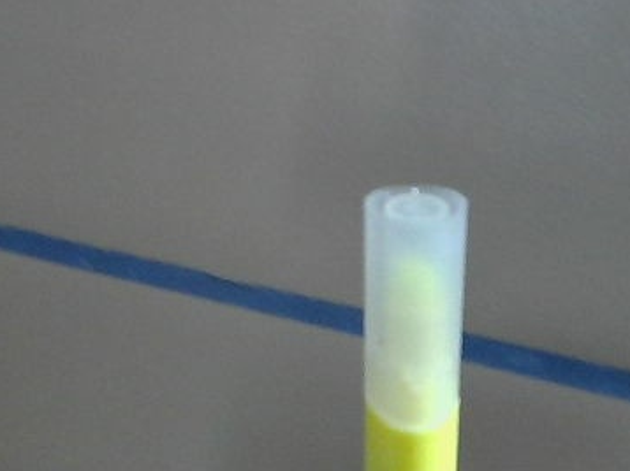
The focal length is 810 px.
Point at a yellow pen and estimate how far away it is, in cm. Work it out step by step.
Position in the image: (412, 222)
Edges: (365, 379), (458, 379)
Size in the image = 458 - 365 = 93 px
Actual size ~ 1.6 cm
Distance from the camera = focal length * actual size / size in the image = 810 * 1.6 / 93 = 13.9 cm
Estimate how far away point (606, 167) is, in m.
0.29
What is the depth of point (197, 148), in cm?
31.9
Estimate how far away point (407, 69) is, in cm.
31.2
